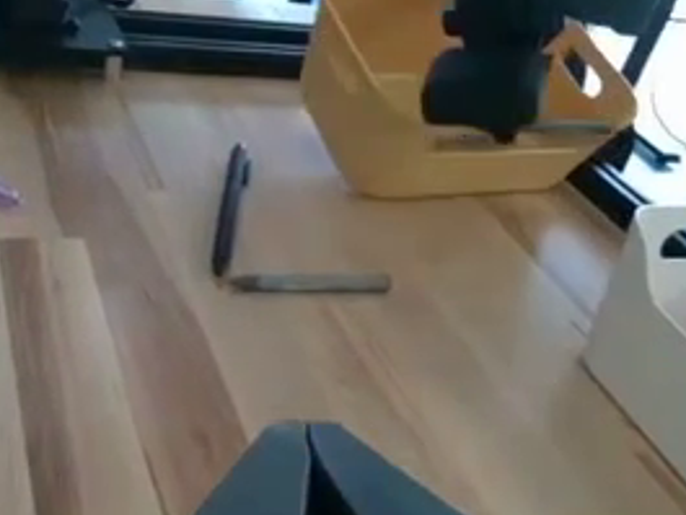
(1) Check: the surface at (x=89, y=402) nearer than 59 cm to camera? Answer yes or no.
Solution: Yes
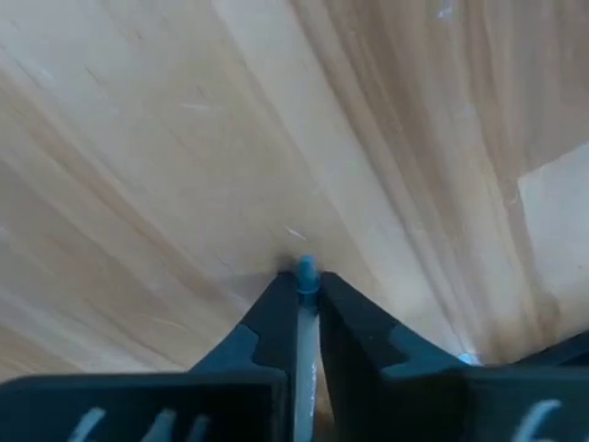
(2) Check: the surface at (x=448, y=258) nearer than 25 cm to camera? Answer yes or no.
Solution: Yes
